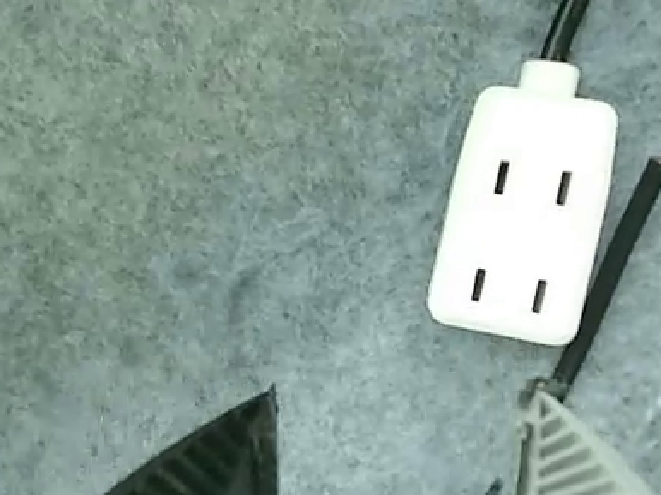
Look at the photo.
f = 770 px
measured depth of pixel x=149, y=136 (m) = 0.19
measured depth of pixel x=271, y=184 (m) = 0.18
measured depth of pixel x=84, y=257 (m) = 0.19
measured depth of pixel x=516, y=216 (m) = 0.15
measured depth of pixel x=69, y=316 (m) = 0.19
